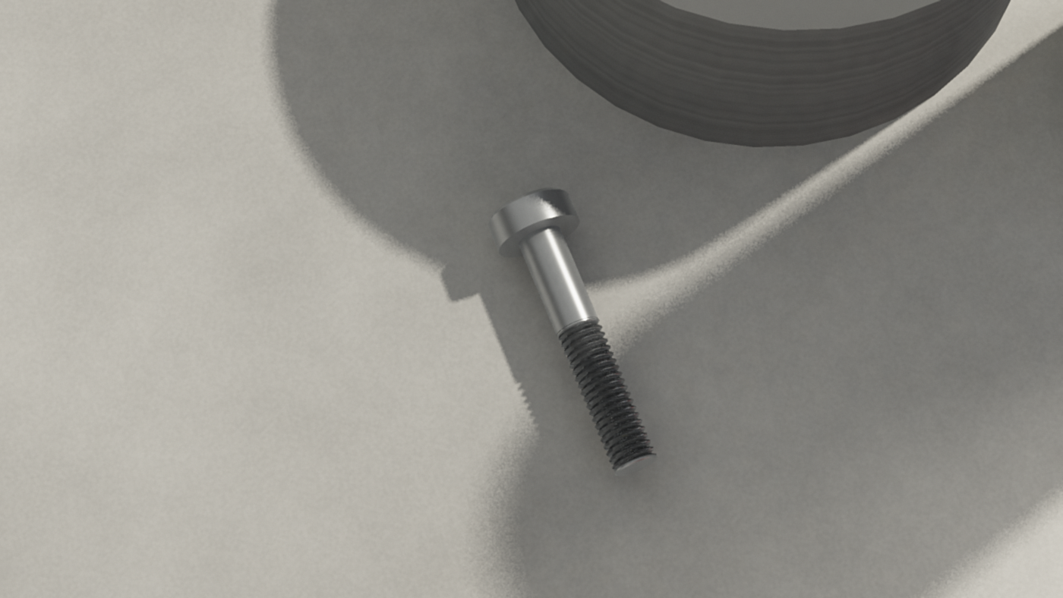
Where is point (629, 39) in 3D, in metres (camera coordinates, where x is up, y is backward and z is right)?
(0.044, -0.351, 0.016)

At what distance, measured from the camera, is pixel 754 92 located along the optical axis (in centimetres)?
35.4

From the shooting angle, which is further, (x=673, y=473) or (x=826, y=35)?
(x=673, y=473)

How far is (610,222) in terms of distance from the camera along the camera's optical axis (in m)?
0.372

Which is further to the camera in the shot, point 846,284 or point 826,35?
point 846,284

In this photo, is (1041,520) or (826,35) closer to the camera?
(826,35)

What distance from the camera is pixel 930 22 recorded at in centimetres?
34.0

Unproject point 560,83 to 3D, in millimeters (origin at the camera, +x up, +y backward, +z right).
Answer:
(39, -380, 5)

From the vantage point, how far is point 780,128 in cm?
36.9

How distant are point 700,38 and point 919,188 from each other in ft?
0.193

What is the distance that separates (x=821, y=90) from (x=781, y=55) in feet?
0.055

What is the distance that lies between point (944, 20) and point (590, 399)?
0.282ft

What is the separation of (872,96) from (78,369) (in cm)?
14.6

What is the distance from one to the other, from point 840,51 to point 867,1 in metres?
0.011

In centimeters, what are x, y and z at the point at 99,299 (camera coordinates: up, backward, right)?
(0.0, -36.7, -7.6)

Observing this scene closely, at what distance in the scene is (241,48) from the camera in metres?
0.383

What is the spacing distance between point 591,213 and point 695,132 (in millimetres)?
24

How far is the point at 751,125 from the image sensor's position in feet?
1.206

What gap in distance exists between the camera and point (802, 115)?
36.3 centimetres

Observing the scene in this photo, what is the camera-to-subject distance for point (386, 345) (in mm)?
364

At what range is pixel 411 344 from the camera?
0.365 metres
